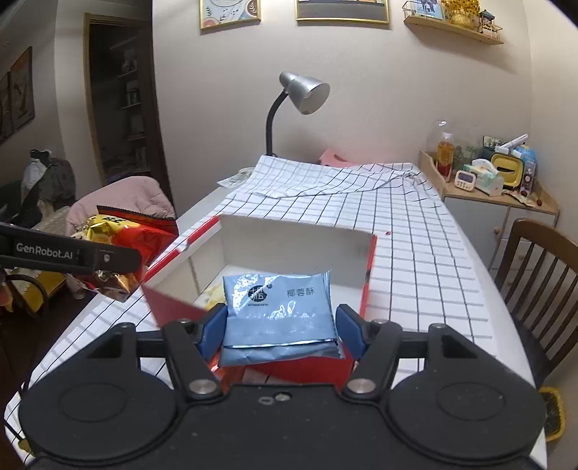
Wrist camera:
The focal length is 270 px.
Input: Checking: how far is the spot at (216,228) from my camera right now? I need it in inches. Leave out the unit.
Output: 18.2
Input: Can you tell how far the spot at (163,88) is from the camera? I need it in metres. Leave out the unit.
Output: 1.085
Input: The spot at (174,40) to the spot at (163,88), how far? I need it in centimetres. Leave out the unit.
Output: 26.3
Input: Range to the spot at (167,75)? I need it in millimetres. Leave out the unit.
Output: 1042
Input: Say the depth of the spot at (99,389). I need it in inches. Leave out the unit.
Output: 1.8
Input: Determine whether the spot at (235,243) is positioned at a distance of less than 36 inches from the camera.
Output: yep
